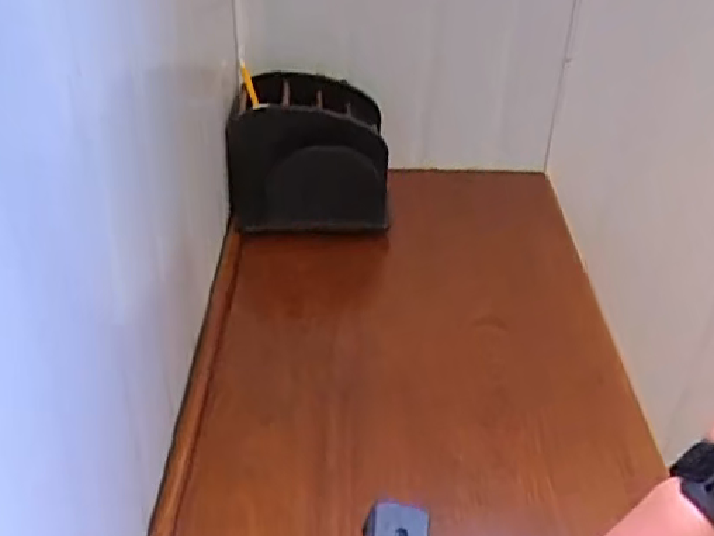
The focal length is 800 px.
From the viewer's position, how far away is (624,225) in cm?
107.0

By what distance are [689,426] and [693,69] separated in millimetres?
525

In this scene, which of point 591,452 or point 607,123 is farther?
point 607,123

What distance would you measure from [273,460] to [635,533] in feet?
1.12

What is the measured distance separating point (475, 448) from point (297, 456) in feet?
0.50

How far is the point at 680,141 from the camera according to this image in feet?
3.47

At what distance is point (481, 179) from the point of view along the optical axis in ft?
3.36

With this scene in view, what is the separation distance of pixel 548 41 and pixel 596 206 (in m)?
0.22

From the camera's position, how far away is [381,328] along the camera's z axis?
783 millimetres

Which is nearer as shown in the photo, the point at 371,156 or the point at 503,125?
the point at 371,156

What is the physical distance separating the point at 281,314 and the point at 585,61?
486 millimetres

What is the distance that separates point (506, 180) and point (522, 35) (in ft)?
0.61

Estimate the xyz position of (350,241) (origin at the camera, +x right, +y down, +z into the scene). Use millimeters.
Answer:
(-7, -29, 884)

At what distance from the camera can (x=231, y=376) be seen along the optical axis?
0.68 meters

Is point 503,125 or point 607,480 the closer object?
point 607,480

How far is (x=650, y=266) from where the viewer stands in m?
1.11

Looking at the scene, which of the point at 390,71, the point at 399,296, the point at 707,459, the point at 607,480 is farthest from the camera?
the point at 390,71

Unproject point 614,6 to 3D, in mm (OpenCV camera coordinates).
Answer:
(305, -309, 958)

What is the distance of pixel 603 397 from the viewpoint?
0.71 meters

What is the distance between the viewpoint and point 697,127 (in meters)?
1.06

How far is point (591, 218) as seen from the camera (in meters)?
1.06

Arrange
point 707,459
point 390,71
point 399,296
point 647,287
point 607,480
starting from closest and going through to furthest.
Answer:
point 707,459, point 607,480, point 399,296, point 390,71, point 647,287

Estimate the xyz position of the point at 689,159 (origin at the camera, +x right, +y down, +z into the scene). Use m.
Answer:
(0.437, -0.142, 1.070)
